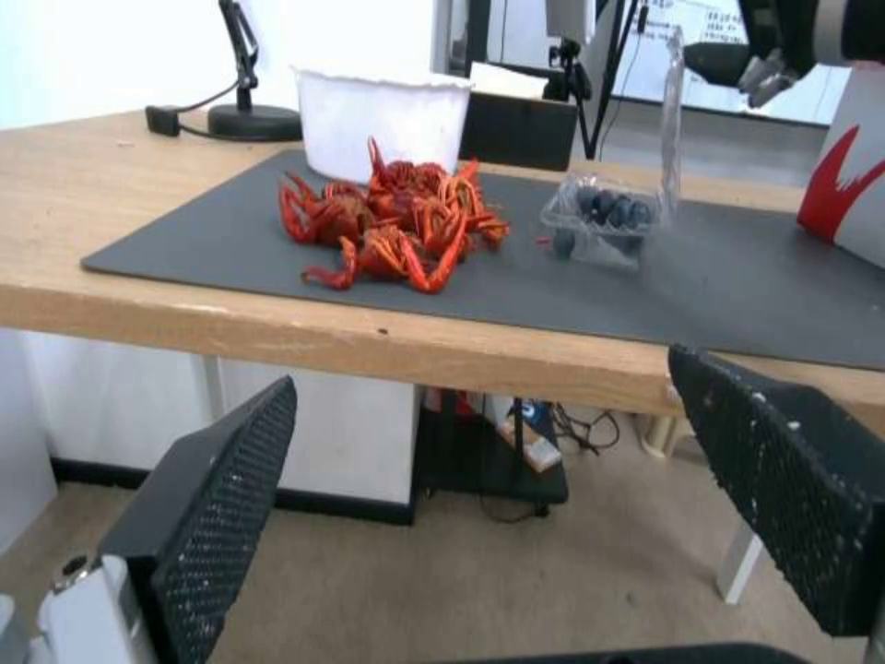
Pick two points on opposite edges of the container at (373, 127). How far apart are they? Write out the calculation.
True size ≈ 18.4 cm
Edges: (303, 124), (462, 131)
Size in the image = √((462 - 303)² + (131 - 124)²) = 159 px
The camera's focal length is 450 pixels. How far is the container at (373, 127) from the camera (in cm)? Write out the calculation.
Distance = focal length × true size / size in the image = 450 × 18.4 / 159 = 52.1 cm
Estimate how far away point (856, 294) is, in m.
0.38
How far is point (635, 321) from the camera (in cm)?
29.8
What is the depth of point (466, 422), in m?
1.39
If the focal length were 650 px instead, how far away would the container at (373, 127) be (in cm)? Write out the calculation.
Distance = focal length × true size / size in the image = 650 × 18.4 / 159 = 75.2 cm
